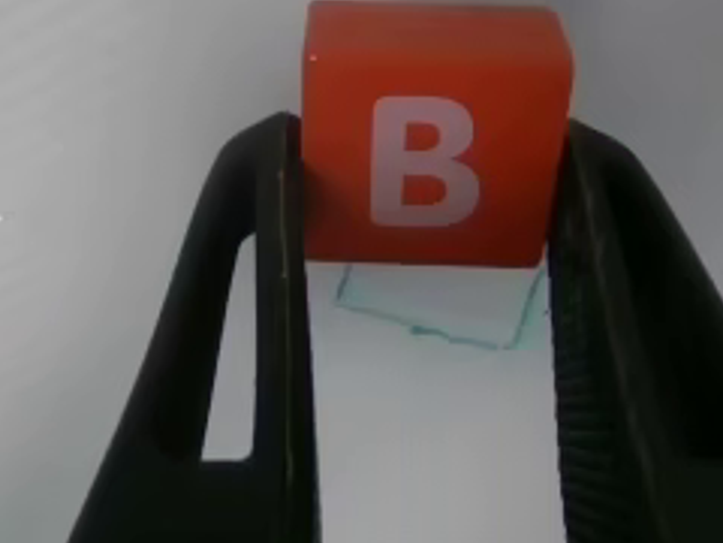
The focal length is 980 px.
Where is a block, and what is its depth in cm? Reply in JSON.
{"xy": [435, 76], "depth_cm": 11.2}
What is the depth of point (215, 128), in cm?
17.7
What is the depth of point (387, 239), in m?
0.124
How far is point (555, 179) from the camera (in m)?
0.119
